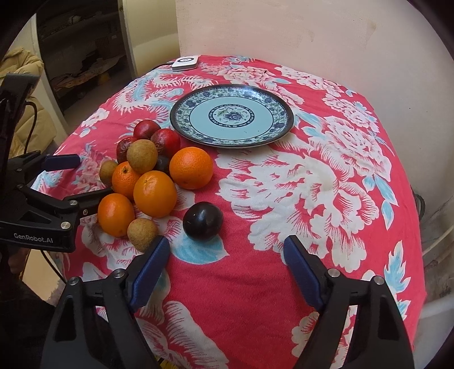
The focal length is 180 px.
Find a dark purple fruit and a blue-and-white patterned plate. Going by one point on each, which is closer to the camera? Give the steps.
Dark purple fruit: at (202, 220), depth ≈ 10.7 cm
Blue-and-white patterned plate: at (220, 115), depth ≈ 20.1 cm
Depths: 10.7 < 20.1
Answer: dark purple fruit
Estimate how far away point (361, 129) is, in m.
0.215
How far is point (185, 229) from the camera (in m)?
0.110
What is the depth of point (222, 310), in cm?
9.3
